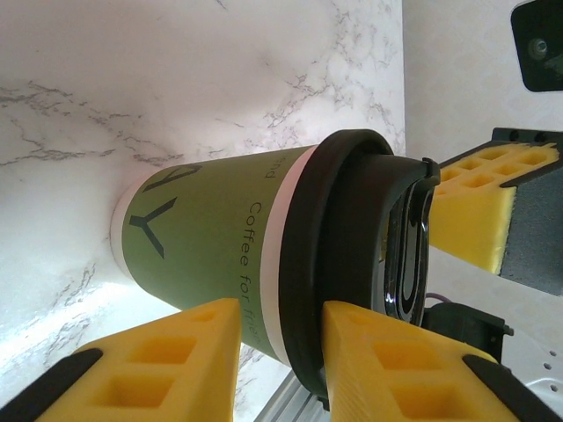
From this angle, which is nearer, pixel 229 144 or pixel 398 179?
pixel 398 179

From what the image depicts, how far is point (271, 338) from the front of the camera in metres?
0.099

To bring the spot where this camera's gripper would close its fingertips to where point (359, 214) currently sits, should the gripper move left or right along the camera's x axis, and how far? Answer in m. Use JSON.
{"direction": "right", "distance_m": 0.020}

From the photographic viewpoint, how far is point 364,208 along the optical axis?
90 millimetres

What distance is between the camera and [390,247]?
9.8cm

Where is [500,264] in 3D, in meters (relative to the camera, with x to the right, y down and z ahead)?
(0.084, 0.021, 0.130)

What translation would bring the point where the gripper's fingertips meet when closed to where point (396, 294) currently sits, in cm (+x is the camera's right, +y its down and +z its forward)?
(3.4, -0.4, 1.0)

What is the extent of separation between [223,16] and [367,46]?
0.240 meters

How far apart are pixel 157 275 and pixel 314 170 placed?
82 millimetres

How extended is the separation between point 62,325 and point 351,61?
34.1cm

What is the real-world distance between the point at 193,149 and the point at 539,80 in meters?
0.176

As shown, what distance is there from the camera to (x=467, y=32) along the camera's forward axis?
1.688 ft

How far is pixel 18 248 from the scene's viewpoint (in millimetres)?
126

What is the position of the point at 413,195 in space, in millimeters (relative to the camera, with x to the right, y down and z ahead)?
(42, -4, 108)

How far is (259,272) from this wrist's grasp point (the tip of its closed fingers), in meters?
0.014

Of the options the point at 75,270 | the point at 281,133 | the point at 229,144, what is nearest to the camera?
the point at 75,270

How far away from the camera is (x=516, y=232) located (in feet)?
0.417

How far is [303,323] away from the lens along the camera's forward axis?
0.089 metres

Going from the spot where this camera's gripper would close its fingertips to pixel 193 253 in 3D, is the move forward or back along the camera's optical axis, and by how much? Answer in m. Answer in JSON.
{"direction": "forward", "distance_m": 0.024}

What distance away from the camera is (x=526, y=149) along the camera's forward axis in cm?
14.7

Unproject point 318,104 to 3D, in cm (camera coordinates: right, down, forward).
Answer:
(3.4, -9.4, 30.7)

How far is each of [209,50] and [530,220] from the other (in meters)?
0.178

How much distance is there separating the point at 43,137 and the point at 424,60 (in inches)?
22.82

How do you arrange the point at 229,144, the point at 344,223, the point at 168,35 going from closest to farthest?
1. the point at 344,223
2. the point at 168,35
3. the point at 229,144

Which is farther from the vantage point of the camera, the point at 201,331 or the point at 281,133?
the point at 281,133

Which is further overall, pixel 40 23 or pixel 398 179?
pixel 40 23

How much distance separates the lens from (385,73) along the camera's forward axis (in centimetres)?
44.9
